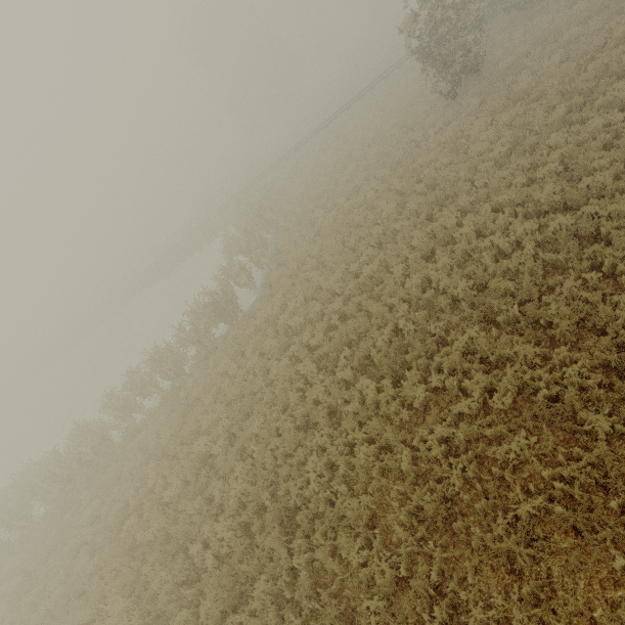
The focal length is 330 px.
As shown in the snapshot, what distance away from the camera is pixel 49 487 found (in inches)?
618

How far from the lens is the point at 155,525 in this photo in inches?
407

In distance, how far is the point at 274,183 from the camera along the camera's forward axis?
31.4 metres

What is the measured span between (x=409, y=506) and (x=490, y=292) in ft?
17.8

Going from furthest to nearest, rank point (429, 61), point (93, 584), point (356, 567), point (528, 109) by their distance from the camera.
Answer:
1. point (429, 61)
2. point (528, 109)
3. point (93, 584)
4. point (356, 567)

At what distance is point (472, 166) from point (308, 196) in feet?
35.8

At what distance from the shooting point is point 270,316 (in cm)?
1472

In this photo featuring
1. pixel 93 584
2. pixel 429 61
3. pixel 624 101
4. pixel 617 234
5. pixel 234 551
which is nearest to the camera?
pixel 617 234

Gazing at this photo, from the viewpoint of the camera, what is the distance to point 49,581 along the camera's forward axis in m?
12.1

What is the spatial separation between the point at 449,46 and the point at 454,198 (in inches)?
365

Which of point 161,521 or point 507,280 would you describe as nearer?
point 507,280

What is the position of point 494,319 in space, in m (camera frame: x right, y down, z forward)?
(4.49, 0.17, 8.14)

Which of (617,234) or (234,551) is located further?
(234,551)

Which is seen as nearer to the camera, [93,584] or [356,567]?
[356,567]

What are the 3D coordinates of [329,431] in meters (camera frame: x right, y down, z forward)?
(0.45, 3.13, 8.72)

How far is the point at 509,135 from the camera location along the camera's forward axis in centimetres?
1209

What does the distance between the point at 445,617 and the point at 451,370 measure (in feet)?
14.8

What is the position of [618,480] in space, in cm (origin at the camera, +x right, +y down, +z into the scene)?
(453, 248, 495)
